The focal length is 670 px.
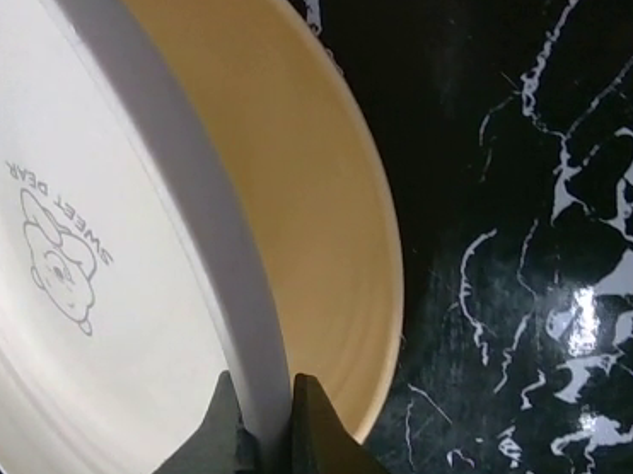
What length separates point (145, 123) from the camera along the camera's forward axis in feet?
0.30

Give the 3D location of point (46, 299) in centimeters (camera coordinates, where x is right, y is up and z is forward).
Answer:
(-8.2, -1.9, 19.7)

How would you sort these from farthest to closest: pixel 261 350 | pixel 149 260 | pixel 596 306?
pixel 596 306 → pixel 149 260 → pixel 261 350

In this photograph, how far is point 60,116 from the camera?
14.7 cm

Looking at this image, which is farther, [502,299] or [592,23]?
[502,299]

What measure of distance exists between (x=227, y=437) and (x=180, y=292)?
0.174 feet

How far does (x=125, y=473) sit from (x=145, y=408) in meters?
0.03

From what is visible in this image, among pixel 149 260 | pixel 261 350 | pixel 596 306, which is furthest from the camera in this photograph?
pixel 596 306

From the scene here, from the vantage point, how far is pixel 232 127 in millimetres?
182

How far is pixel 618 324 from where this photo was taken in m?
0.17

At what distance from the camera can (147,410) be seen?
17.9 centimetres

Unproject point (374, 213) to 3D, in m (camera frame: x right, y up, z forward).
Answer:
(0.014, 0.005, 0.161)

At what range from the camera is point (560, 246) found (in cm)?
17.4

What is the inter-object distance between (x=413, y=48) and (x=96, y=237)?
3.63 inches

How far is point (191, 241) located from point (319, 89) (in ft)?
0.25

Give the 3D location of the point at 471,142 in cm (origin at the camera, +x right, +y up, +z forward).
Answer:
(3.9, 2.4, 17.5)

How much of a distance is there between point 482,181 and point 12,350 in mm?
165

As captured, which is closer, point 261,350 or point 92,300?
point 261,350

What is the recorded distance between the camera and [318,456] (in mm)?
91

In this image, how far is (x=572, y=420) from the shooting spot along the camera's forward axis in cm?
18.7

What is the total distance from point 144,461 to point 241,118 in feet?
0.33

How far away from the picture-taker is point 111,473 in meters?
0.20
